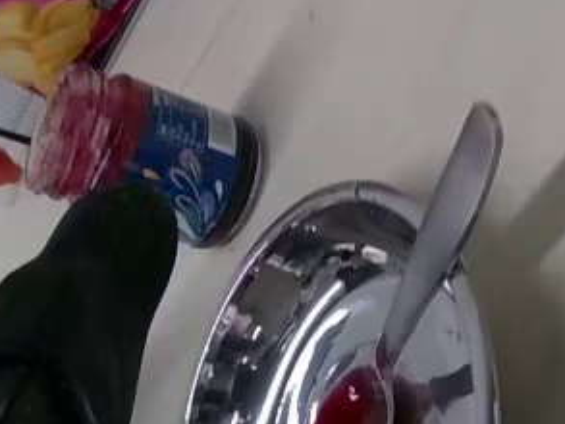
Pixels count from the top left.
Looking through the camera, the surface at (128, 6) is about 0.61 metres away.
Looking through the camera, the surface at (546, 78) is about 0.19 metres away.
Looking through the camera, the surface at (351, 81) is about 0.28 metres away.
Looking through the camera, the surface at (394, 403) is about 0.20 metres away.
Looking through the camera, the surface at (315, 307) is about 0.25 metres away.
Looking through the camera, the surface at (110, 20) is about 0.61 metres away.
